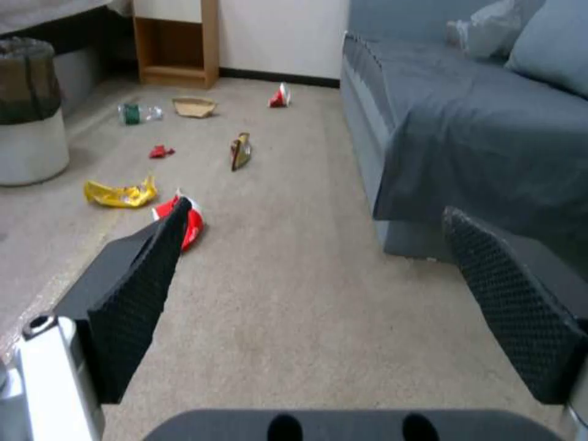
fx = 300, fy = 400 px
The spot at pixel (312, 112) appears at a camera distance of 155.7 cm.
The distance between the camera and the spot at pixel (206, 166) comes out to 102.4 cm.
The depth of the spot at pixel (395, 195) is 60.9 cm.
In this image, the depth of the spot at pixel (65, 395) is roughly 5.5 cm.
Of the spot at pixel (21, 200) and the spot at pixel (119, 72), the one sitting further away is the spot at pixel (119, 72).
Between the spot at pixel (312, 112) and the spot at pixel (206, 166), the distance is 71.8 cm.
